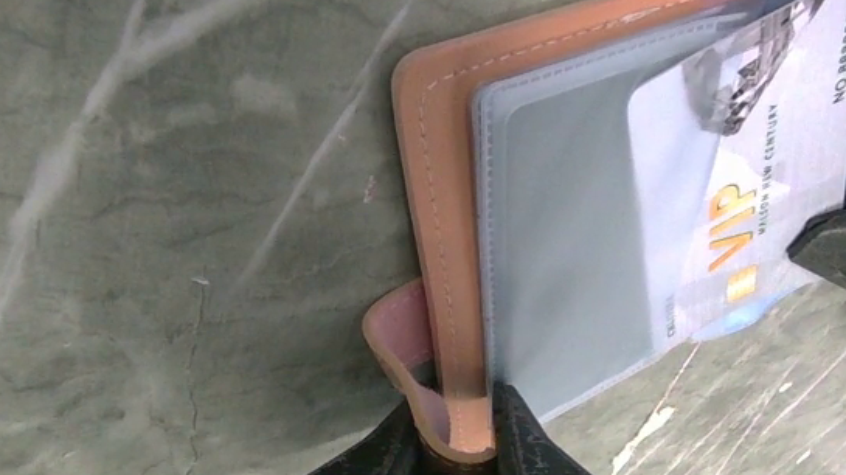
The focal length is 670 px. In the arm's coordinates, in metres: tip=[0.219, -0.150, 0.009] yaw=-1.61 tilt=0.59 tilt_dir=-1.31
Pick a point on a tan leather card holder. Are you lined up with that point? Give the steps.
Tan leather card holder: at (432, 173)
Where the gripper would land: (462, 394)
Gap right in the picture ≈ -0.005 m
Gap up in the picture ≈ 0.058 m
Picture right, in the arm's axes = (cos(yaw), sin(yaw)) = (cos(-1.61), sin(-1.61)) = (-0.039, -0.999)
Picture up, in the arm's axes = (-sin(yaw), cos(yaw)) = (0.999, -0.039)
Move = gap right × picture right + gap up × picture up = -0.005 × (-0.039, -0.999) + 0.058 × (0.999, -0.039) = (0.058, 0.003) m
New position = tip + move = (0.219, -0.150) + (0.058, 0.003) = (0.277, -0.147) m
Length of the move = √(0.058² + 0.003²) = 0.058 m
Lined up (within 0.02 m)? 0.058 ≥ 0.02, so no
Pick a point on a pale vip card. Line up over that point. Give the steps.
Pale vip card: at (750, 173)
Where the gripper would land: (462, 394)
Gap right in the picture ≈ 0.065 m
Gap up in the picture ≈ 0.042 m
Picture right, in the arm's axes = (cos(yaw), sin(yaw)) = (cos(-1.61), sin(-1.61)) = (-0.039, -0.999)
Picture up, in the arm's axes = (-sin(yaw), cos(yaw)) = (0.999, -0.039)
Move = gap right × picture right + gap up × picture up = 0.065 × (-0.039, -0.999) + 0.042 × (0.999, -0.039) = (0.039, -0.067) m
New position = tip + move = (0.219, -0.150) + (0.039, -0.067) = (0.258, -0.217) m
Length of the move = √(0.039² + (-0.067)²) = 0.078 m
Lined up before the move (within 0.02 m)? 0.078 ≥ 0.02, so no
